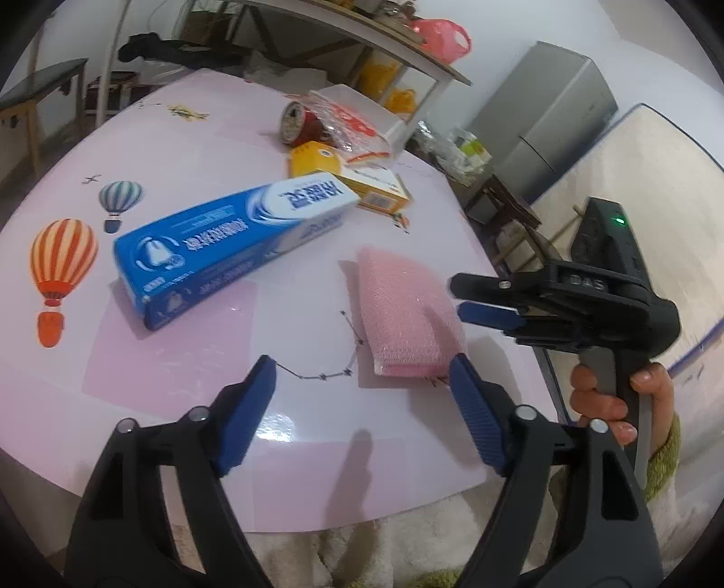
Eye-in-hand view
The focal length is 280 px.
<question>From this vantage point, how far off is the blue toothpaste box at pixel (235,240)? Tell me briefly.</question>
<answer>Roughly 14.6 centimeters from the viewpoint.</answer>
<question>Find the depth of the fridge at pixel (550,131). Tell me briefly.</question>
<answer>132.7 centimeters or so.</answer>
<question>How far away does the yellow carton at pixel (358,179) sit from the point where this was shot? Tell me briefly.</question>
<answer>27.6 centimeters or so.</answer>
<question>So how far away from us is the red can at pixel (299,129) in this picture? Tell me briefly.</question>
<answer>Around 28.6 centimeters.</answer>
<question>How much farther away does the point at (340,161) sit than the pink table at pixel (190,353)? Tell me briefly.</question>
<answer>Close to 15.8 centimeters.</answer>
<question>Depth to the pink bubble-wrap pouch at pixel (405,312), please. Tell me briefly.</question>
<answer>It's 19.1 centimeters away.</answer>
